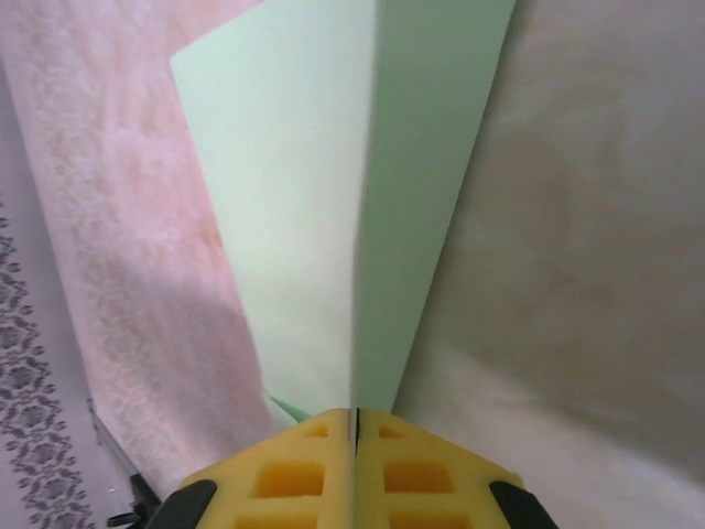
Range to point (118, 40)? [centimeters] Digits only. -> 23.0
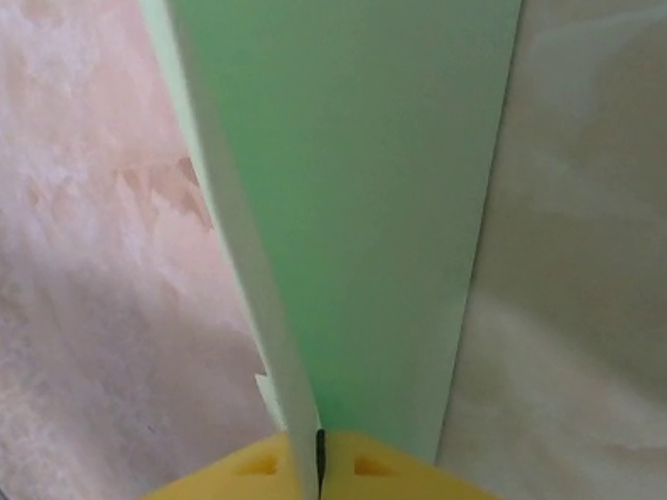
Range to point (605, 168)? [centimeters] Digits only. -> 9.7
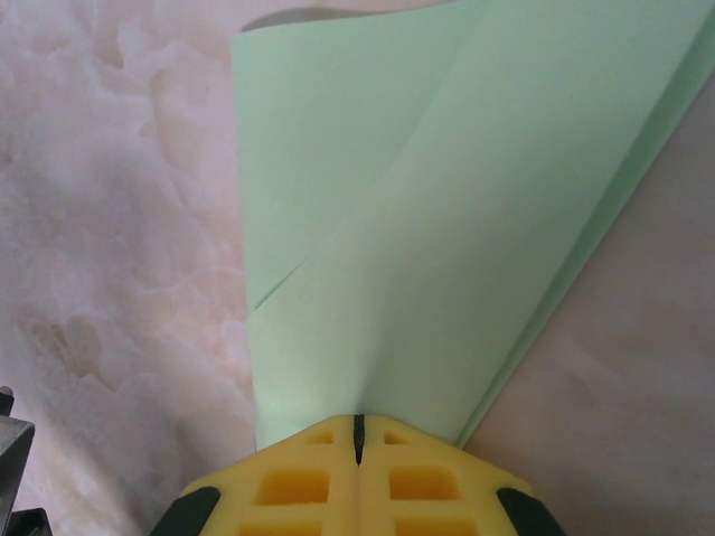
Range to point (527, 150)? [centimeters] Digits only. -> 6.5
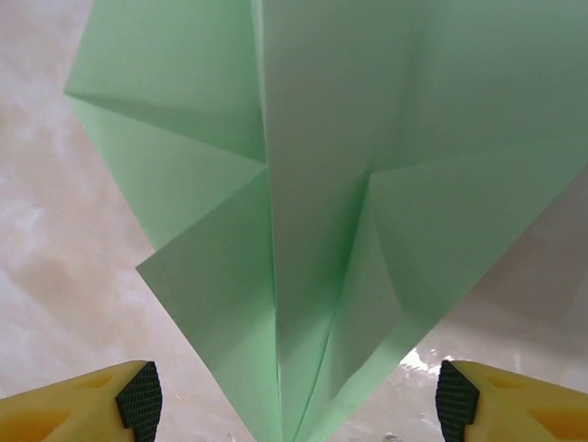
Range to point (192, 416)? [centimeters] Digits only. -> 15.1
